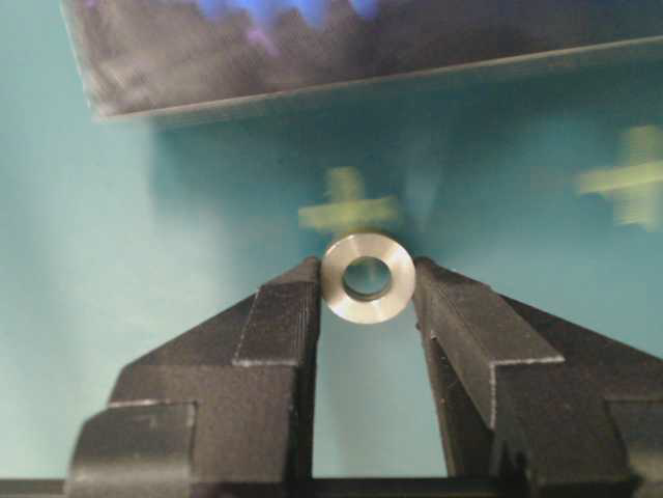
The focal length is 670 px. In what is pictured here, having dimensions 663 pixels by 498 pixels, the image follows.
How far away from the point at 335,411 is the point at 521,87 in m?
0.106

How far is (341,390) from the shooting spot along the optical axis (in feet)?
0.655

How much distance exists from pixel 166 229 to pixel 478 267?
8.3 centimetres

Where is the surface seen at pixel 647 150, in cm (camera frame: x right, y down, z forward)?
(8.0, -2.7, 16.8)

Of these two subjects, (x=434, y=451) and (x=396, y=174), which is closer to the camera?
(x=396, y=174)

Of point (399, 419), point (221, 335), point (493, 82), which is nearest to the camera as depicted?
point (221, 335)

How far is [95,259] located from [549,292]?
0.406 feet

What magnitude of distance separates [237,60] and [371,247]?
0.185 feet

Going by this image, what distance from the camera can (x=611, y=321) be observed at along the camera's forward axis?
192mm

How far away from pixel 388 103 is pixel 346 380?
82mm

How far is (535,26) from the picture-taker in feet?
0.428

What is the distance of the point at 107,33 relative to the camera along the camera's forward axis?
5.21 inches

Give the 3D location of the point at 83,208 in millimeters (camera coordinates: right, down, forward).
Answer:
(-62, -13, 172)

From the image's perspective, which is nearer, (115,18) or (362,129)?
(115,18)

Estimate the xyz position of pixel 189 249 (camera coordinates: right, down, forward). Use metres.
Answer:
(-0.037, -0.002, 0.178)

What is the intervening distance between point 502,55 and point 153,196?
91 millimetres

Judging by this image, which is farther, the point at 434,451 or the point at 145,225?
the point at 434,451

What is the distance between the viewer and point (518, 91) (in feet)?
0.526

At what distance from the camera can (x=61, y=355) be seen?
0.631 ft

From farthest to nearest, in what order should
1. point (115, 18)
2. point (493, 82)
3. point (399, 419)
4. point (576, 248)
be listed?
point (399, 419) → point (576, 248) → point (493, 82) → point (115, 18)

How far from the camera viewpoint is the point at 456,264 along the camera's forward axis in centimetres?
18.2

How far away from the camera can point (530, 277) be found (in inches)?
7.26

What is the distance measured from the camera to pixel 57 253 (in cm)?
17.7
